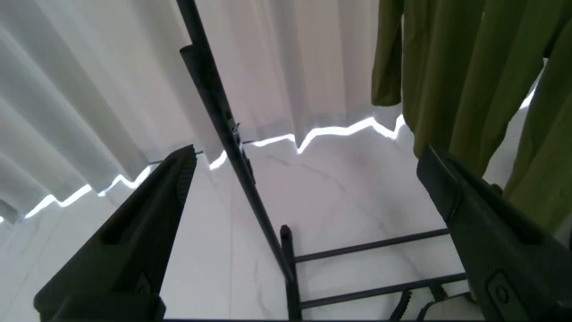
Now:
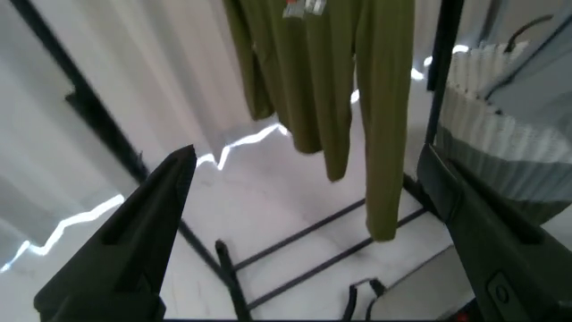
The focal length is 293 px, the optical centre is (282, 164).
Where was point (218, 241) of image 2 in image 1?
[284, 227]
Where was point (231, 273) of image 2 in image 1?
[291, 263]
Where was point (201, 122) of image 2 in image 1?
[293, 100]
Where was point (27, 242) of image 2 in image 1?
[120, 176]
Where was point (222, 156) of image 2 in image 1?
[306, 140]
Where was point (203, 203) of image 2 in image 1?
[277, 182]
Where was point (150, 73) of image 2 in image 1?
[256, 41]
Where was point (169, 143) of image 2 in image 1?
[257, 111]
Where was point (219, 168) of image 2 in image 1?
[298, 152]
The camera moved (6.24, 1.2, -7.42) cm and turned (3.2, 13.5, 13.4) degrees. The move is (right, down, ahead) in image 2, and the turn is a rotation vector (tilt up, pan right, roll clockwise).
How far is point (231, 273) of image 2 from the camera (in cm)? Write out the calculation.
Match in image 1: (291, 263)
Lens distortion: small
Corrected for the turn = (291, 263) rotated by (-3.2, -13.5, -13.4) degrees = (247, 286)
Parallax in x = 247 - 231 = 16 px
Pixels from centre = 247 - 282 = -35 px
Depth = (focal length * move right - pixels from centre * move ahead) / parallax = (293 * 6.24 - (-35) * (-7.42)) / 16 = (1828.32 - 259.7) / 16 = 1568.62 / 16 = 98.0 cm
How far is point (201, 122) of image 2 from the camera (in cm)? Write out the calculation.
Match in image 1: (293, 100)
Lens distortion: small
Corrected for the turn = (293, 100) rotated by (-3.2, -13.5, -13.4) degrees = (210, 123)
Parallax in x = 210 - 201 = 9 px, too small to triangulate
Depth by eye ~ 125.9 cm
